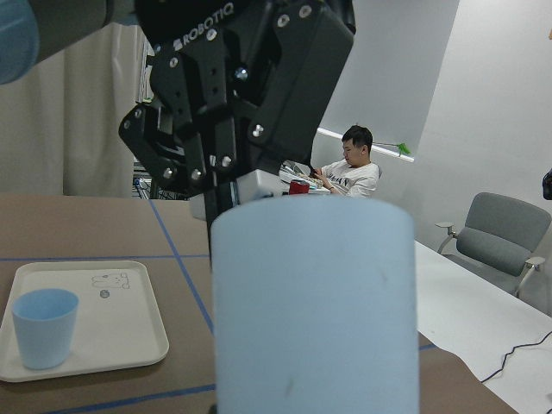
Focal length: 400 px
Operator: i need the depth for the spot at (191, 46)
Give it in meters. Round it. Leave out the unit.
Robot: 0.19
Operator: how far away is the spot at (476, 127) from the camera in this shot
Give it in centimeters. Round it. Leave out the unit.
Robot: 275
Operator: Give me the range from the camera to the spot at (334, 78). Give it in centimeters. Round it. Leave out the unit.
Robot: 18
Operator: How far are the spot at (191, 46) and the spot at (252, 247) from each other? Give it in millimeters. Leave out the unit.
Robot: 125
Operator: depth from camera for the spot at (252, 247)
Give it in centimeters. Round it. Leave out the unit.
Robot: 11
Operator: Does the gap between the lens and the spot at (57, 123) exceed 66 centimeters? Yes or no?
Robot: yes
